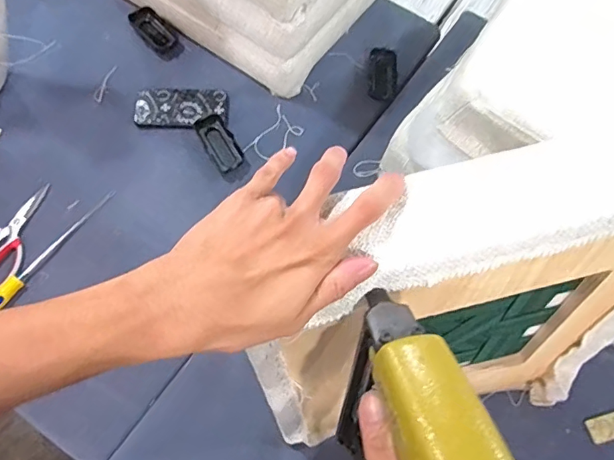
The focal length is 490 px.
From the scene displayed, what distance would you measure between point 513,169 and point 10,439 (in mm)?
1504

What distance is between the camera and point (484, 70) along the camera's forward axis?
634mm

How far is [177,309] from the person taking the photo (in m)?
0.25

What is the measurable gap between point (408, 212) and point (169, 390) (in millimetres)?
511

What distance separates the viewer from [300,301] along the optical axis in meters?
0.28

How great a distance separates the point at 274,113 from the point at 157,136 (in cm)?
21.5

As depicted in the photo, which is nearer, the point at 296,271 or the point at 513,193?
the point at 296,271

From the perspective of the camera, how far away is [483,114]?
62.5cm

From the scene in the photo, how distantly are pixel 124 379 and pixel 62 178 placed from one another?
0.36 m

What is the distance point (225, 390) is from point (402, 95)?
2.000 feet

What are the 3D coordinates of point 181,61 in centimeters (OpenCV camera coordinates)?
(-23.9, -32.1, 91.7)

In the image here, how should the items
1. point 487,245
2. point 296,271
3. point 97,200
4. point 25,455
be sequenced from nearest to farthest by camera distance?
1. point 296,271
2. point 487,245
3. point 97,200
4. point 25,455

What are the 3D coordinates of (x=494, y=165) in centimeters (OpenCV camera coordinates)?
(13.4, -4.6, 35.4)

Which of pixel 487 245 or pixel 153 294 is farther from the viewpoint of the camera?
pixel 487 245

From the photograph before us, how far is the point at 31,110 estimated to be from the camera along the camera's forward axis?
85.9 centimetres

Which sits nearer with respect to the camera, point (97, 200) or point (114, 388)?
point (114, 388)

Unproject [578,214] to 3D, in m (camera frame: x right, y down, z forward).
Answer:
(0.178, -0.010, 0.328)

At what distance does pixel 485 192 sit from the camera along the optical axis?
0.34m

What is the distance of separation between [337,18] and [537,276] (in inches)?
27.11

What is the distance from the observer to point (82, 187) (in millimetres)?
796

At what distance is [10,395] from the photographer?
24.0 cm

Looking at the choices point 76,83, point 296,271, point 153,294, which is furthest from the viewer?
point 76,83

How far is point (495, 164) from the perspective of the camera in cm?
35.4
